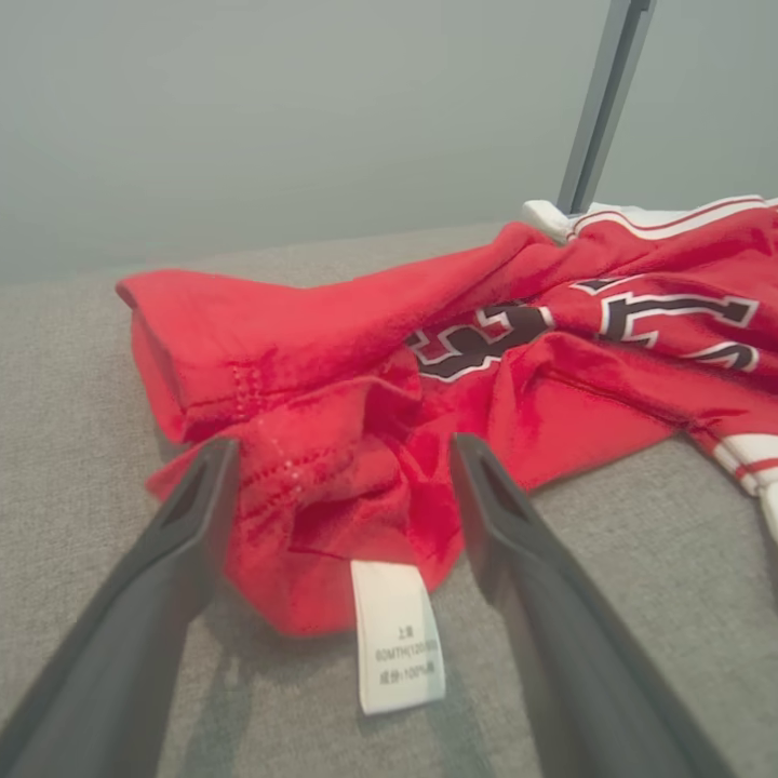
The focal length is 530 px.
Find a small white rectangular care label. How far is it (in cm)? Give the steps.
Position in the image: (397, 638)
Edges: (394, 564), (403, 707)
Size in the image = sqrt((403 - 394)**2 + (707 - 564)**2) = 143 px
Physical size ~ 3.1 cm
Distance = focal length * physical size / size in the image = 530 * 3.1 / 143 = 11.5 cm
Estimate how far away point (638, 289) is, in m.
0.198
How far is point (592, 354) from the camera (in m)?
0.191
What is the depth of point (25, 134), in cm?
48.5
